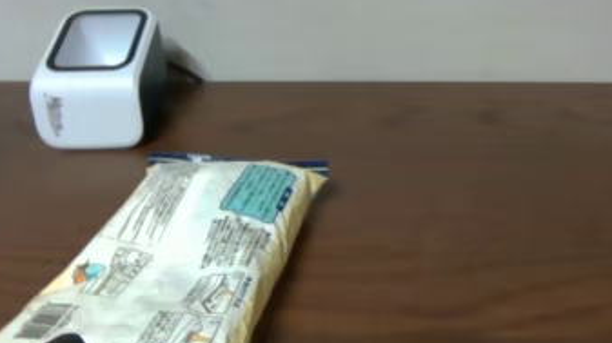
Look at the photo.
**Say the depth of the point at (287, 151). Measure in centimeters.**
Around 49.4 cm.

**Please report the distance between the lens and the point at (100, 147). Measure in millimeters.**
Around 520 mm.

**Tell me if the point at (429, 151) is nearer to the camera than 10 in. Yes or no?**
No.

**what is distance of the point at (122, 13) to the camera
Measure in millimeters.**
Around 552 mm.

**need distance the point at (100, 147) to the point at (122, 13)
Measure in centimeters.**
Around 12.6 cm.

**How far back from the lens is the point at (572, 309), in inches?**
Around 12.3 in.

